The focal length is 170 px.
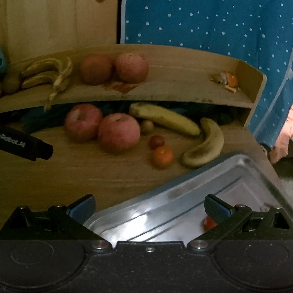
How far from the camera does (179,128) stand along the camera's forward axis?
0.305 metres

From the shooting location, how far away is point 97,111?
275 mm

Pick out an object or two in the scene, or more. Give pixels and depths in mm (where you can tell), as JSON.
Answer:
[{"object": "small red tomato", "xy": [209, 222]}, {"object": "metal tray", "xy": [170, 198], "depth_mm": 218}]

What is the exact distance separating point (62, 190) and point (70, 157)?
64 millimetres

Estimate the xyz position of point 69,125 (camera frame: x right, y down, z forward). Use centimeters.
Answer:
(-12.8, -3.6, 26.1)

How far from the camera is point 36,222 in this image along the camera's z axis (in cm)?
6.2

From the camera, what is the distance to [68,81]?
0.953ft

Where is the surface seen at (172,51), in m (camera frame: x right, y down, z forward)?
(0.056, -0.212, 0.329)

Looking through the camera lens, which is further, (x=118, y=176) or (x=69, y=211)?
(x=118, y=176)

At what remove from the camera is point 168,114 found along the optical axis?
11.87 inches

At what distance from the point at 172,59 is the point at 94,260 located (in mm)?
387

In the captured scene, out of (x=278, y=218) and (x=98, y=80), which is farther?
(x=98, y=80)

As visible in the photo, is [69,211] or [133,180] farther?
[133,180]

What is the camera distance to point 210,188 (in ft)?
0.765

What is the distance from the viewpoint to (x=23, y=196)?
0.667 feet

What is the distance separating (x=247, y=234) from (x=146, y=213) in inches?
6.35

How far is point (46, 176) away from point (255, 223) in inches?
10.83

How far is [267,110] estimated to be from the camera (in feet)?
1.305
